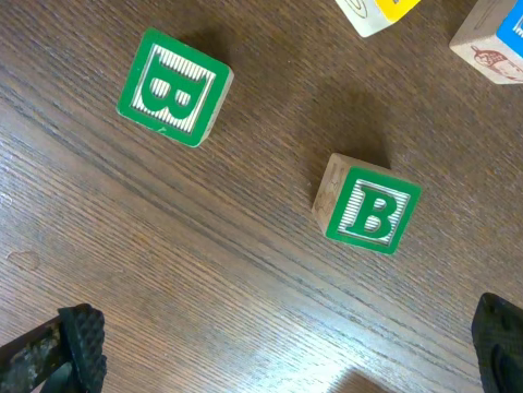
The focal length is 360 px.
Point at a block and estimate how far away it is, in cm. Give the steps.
Position in the image: (179, 81)
Edge pixels: (130, 69), (219, 109)
Apparent span = √((219 - 130)² + (109 - 69)²) = 98 px
Physical span ≈ 3.2 cm
Distance from the camera = focal length × physical span / apparent span = 360 × 3.2 / 98 = 11.8 cm
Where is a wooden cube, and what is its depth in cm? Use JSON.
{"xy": [372, 20], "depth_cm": 13.0}
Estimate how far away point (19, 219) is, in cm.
15.8
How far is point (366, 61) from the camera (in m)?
0.150
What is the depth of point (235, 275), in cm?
17.2
